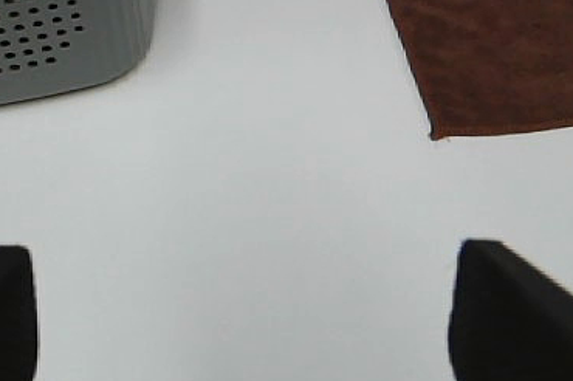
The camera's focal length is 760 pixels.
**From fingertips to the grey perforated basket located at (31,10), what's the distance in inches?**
Approximately 12.6in.

